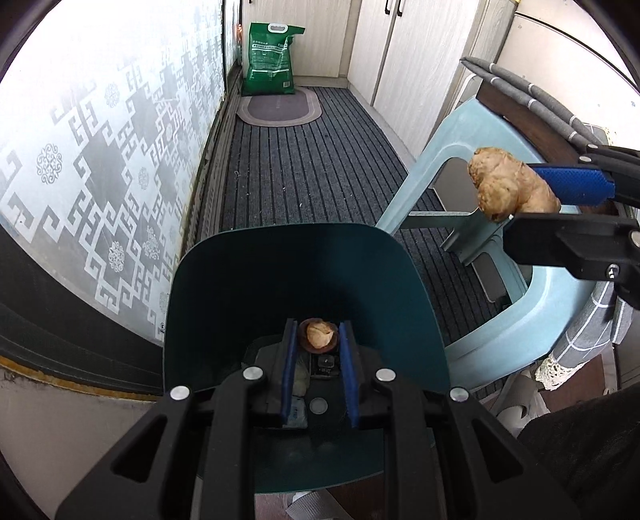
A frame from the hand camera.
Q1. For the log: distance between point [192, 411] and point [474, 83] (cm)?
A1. Straight line: 75.9 centimetres.

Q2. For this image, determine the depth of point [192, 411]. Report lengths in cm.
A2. Approximately 6.1 centimetres.

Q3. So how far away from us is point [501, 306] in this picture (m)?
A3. It's about 0.512 metres away.

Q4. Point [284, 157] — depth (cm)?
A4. It's 72.9 centimetres away.

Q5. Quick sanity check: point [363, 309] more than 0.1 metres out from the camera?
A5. Yes.

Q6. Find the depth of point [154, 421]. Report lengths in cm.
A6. Close to 5.0 centimetres.

